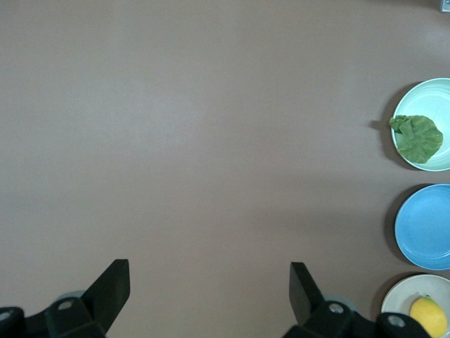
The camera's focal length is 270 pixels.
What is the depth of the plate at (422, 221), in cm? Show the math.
True span: about 18.0 cm
Edges: (422, 189), (422, 267)
Apparent span = 267 - 189 = 78 px
Depth = focal length * true span / apparent span = 270 * 18.0 / 78 = 62.3 cm
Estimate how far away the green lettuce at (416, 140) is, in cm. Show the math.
True span: about 10.4 cm
Edges: (416, 115), (416, 163)
Apparent span = 163 - 115 = 48 px
Depth = focal length * true span / apparent span = 270 * 10.4 / 48 = 58.5 cm
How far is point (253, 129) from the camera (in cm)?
61.3
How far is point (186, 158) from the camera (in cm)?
62.2
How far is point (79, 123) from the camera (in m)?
0.62
